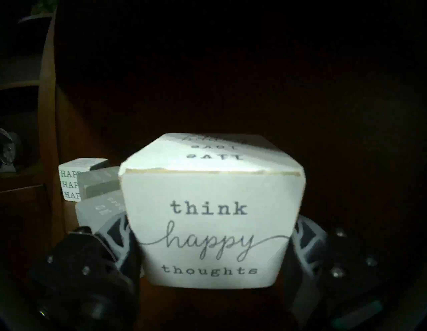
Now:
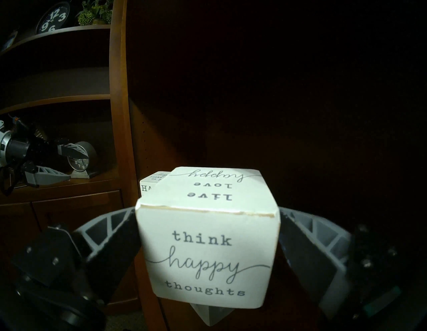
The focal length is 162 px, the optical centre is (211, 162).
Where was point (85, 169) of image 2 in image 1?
[12, 163]
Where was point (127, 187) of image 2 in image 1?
[50, 180]
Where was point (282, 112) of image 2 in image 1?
[200, 102]
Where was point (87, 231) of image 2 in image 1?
on the gripper
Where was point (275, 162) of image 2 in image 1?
hidden
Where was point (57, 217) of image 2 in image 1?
out of view
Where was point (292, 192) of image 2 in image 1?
hidden
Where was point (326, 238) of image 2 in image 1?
on the gripper
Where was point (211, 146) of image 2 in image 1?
[142, 137]
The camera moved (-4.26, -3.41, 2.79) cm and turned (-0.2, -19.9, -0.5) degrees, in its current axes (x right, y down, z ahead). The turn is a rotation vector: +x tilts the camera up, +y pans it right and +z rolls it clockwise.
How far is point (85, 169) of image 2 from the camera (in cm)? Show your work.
Same point in image 1: (12, 163)
Lens distortion: too large to triangulate
Estimated depth ≈ 59.7 cm
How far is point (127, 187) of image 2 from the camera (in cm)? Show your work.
Same point in image 1: (50, 180)
Lens distortion: too large to triangulate
Estimated depth ≈ 57.0 cm
